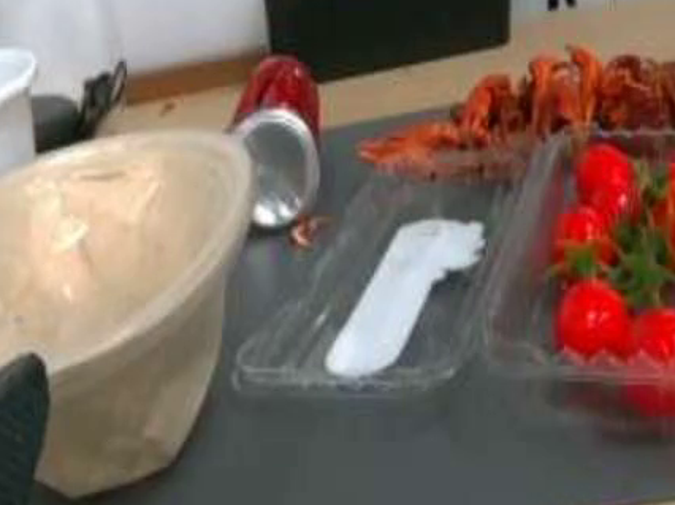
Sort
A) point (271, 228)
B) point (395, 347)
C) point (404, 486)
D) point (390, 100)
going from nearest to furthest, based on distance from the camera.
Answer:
point (404, 486), point (395, 347), point (271, 228), point (390, 100)

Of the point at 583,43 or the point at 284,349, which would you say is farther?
the point at 583,43

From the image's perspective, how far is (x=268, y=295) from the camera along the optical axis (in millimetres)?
402

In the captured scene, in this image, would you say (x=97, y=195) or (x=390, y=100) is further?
(x=390, y=100)

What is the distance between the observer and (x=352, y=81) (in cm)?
73.1

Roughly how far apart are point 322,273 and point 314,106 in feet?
0.550

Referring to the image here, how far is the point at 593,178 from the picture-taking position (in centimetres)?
39.3

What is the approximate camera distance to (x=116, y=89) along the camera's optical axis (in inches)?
31.45

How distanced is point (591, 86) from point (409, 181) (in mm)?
122

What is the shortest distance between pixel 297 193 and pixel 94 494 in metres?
0.202

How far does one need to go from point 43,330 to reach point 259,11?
504mm

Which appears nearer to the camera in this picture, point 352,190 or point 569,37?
point 352,190

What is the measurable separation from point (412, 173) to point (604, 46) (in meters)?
0.313

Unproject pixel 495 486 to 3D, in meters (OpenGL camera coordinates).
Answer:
(0.054, -0.061, -0.268)

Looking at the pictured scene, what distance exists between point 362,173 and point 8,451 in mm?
424

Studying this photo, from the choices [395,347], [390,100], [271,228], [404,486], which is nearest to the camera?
[404,486]

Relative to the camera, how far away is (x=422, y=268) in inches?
15.32

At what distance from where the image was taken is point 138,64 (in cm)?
81.3

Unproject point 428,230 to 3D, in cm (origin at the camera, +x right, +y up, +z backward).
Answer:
(4.9, 0.9, -42.2)

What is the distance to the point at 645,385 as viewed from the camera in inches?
10.42

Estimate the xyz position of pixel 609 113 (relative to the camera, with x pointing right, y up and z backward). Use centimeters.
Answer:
(16.5, 6.4, -48.2)

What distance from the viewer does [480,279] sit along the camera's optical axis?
1.188 feet

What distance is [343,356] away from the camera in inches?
13.40
